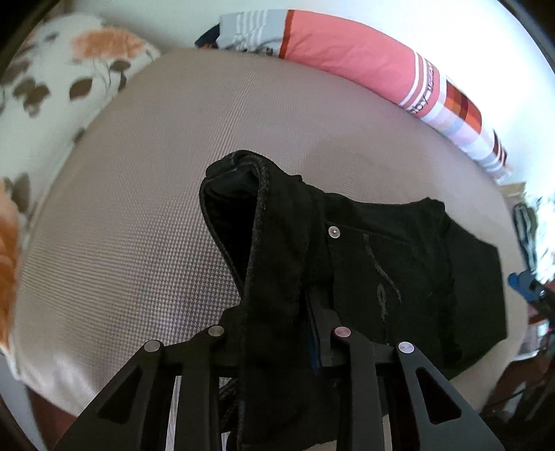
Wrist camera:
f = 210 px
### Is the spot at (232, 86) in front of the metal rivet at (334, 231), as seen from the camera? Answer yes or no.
No.

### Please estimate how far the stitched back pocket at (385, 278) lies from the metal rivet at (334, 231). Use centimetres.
6.6 centimetres.

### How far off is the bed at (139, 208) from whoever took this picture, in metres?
0.163 metres.

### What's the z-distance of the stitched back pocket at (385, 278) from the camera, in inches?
6.7 inches.

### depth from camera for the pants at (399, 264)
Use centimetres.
18.3 centimetres.

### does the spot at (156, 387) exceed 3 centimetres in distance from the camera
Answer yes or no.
Yes.

